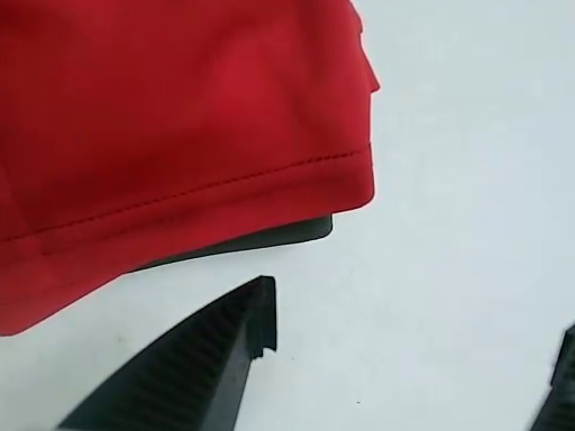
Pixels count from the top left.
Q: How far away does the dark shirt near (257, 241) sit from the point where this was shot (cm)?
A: about 17.0 cm
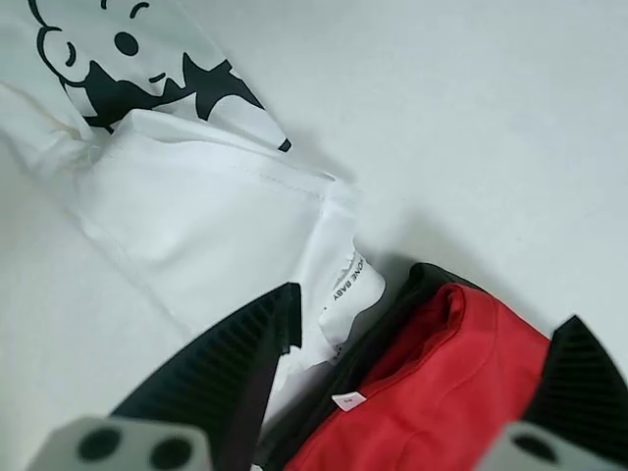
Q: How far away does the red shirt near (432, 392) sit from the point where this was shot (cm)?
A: about 23.1 cm
